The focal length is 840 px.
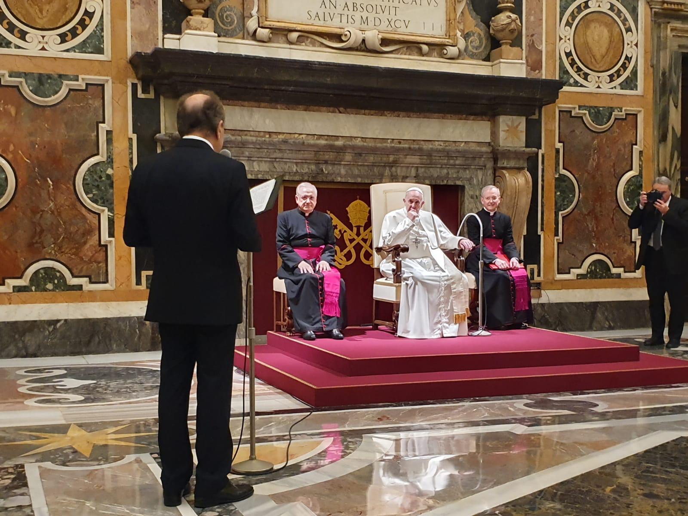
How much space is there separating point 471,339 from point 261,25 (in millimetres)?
3228

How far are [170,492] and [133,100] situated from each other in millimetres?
4558

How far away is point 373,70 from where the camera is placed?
717 cm

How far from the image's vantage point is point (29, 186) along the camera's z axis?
6.61m

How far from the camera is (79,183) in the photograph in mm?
6742

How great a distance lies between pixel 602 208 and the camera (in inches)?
331

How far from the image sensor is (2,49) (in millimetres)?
6508

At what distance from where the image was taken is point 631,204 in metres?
8.47

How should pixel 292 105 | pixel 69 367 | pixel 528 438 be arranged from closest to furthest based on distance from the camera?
1. pixel 528 438
2. pixel 69 367
3. pixel 292 105

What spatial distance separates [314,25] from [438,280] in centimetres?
263

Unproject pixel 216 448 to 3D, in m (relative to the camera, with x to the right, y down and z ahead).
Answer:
(-0.45, 0.68, 2.97)

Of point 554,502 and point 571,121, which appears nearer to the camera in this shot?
point 554,502

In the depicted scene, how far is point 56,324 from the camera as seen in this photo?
263 inches

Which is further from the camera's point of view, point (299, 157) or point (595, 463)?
point (299, 157)

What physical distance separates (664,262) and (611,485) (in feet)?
13.8

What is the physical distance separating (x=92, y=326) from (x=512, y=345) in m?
3.34

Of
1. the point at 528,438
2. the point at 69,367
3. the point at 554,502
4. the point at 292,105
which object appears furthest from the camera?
the point at 292,105

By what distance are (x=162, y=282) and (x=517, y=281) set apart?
4.41 meters

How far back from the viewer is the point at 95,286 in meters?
6.82

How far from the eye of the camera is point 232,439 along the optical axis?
12.0 ft

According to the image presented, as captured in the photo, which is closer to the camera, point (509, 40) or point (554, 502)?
point (554, 502)

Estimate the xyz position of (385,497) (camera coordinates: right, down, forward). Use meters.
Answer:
(0.15, 0.88, 3.08)

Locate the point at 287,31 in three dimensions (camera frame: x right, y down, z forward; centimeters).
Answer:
(-49, -197, 726)
